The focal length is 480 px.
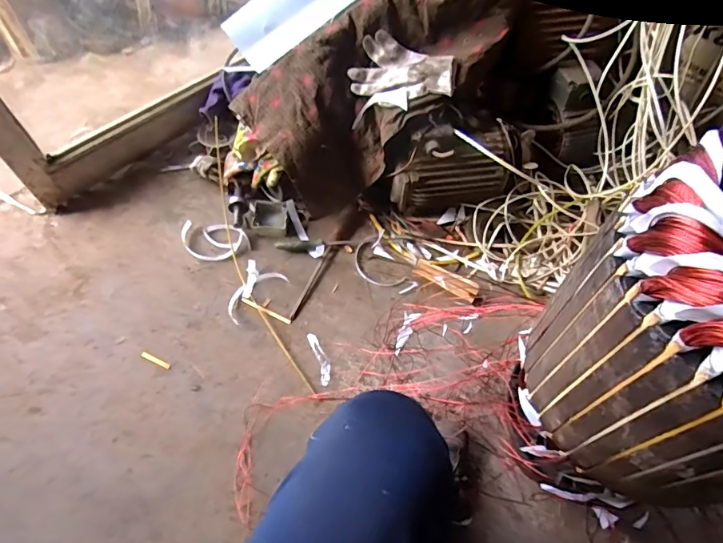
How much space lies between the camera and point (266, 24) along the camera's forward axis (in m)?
0.983

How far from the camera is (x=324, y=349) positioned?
912 mm

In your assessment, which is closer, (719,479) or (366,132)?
(719,479)

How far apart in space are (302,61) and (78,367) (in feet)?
2.305

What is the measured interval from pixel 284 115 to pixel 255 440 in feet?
1.913

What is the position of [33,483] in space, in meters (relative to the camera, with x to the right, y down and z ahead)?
(-0.543, 0.350, 0.793)

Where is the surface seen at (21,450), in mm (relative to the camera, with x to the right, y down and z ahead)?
(-584, 307, 824)

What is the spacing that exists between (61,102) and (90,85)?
83 millimetres

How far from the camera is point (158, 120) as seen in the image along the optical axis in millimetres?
1090

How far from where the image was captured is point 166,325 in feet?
3.048

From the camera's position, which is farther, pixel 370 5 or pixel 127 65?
pixel 127 65

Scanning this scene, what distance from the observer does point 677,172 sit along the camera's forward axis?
32.0cm

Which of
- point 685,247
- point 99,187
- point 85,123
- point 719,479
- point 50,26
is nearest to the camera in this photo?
point 685,247

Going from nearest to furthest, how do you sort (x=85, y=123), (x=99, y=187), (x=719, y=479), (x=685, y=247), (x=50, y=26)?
1. (x=685, y=247)
2. (x=719, y=479)
3. (x=50, y=26)
4. (x=99, y=187)
5. (x=85, y=123)

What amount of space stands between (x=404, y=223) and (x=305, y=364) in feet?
1.218

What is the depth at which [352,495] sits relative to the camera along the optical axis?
0.330 m

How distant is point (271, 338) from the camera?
0.914 m

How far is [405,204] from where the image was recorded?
3.311 feet

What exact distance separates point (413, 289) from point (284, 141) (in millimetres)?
384

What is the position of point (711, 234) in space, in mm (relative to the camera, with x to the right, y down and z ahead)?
(212, -23, 290)

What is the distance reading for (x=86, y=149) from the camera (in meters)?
1.025

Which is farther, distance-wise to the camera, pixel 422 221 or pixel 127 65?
pixel 127 65

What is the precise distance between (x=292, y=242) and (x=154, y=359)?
0.350 m
